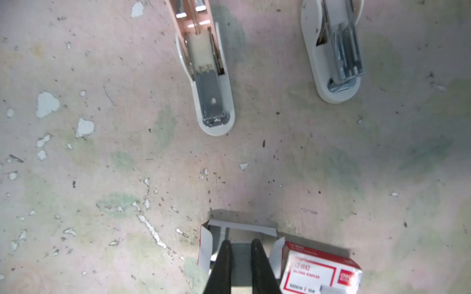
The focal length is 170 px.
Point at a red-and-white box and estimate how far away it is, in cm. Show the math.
Position in the image: (318, 272)
Opposite edges: (281, 267), (361, 273)
Apparent size = sqrt((361 - 281)**2 + (273 - 267)**2) = 80 px
True size ~ 5.5 cm
Depth = focal length * true size / apparent size = 170 * 5.5 / 80 = 11.7 cm
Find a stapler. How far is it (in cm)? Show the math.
Position in the image: (198, 42)
Opposite edges: (184, 70), (225, 61)
Apparent size = sqrt((225 - 184)**2 + (70 - 61)**2) = 42 px
True size ~ 2.8 cm
Depth = focal length * true size / apparent size = 170 * 2.8 / 42 = 11.3 cm
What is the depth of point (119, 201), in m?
0.131
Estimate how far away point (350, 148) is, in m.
0.122
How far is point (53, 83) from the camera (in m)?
0.130
